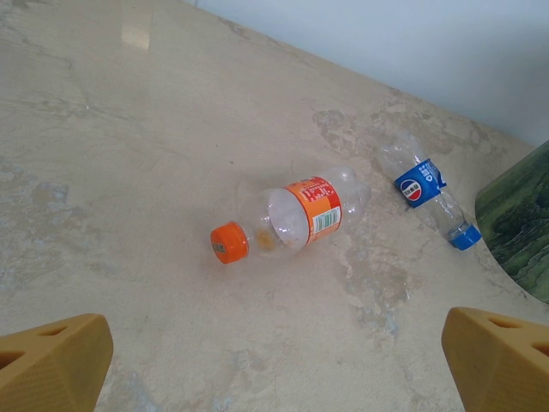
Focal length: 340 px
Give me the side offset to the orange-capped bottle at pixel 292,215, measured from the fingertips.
Right by 0.015 m.
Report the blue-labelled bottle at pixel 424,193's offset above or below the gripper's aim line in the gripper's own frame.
Down by 0.087 m.
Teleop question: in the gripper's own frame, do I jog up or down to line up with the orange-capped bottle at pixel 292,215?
Down.
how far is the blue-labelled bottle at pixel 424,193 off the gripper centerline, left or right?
Right by 0.175 m.
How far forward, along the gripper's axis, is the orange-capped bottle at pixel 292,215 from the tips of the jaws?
Approximately 0.177 m.
